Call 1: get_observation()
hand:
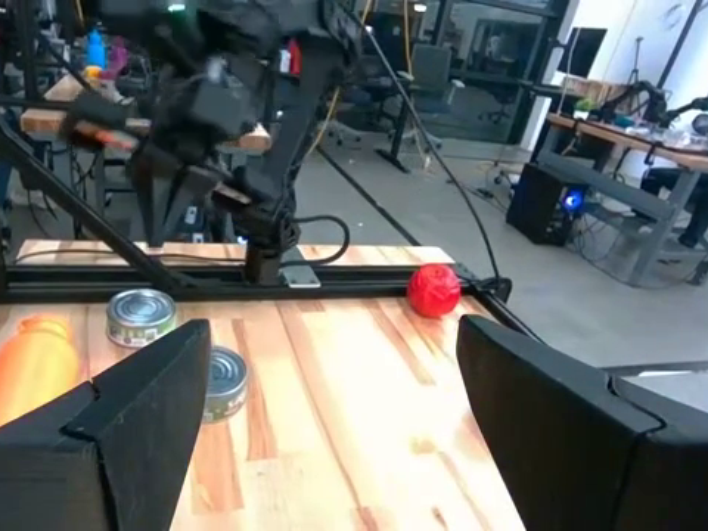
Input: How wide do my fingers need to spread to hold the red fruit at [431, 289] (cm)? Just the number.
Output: 7.7
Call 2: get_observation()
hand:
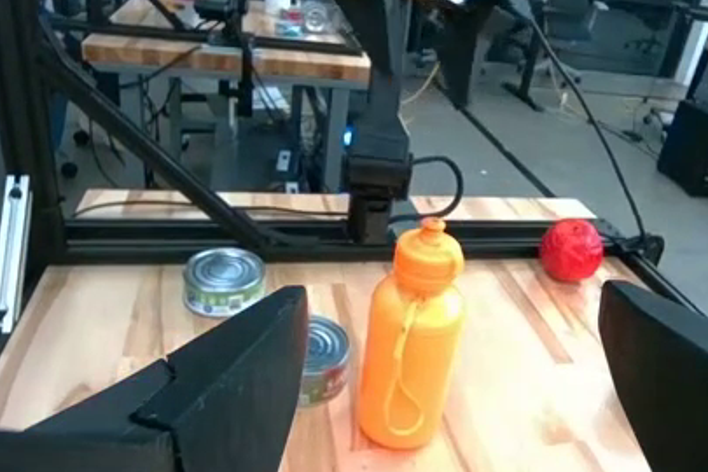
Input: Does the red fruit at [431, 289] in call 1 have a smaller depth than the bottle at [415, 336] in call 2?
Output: No.
